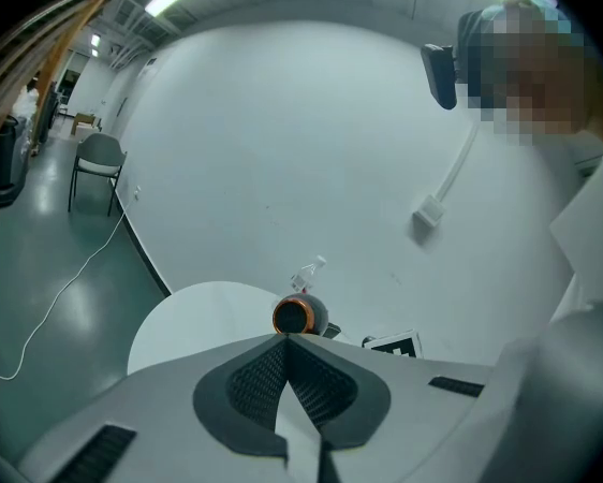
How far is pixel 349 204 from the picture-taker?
598 mm

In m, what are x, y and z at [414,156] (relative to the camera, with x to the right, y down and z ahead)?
(0.433, -0.331, 0.521)

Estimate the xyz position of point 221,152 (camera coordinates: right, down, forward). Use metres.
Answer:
(-0.415, -0.476, 0.750)

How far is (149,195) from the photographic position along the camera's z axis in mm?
974

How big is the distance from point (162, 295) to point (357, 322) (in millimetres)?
1343

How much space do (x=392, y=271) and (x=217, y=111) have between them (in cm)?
123.6

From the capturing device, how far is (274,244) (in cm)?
68.7

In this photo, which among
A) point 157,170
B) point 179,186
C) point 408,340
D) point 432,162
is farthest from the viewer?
point 157,170

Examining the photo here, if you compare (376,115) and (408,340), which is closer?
(408,340)

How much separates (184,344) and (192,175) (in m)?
0.929

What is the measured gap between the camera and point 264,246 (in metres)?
0.700

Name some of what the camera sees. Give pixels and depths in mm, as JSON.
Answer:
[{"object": "hair dryer", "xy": [298, 316], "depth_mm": 205}, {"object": "table", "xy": [185, 322], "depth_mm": 276}]

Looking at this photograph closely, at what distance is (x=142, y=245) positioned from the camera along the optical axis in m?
1.023

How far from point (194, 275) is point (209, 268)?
15.0 centimetres

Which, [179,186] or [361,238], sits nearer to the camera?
[361,238]

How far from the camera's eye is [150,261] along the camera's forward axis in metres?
0.988

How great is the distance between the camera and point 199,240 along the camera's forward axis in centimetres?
81.5

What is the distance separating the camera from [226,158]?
74.1 centimetres
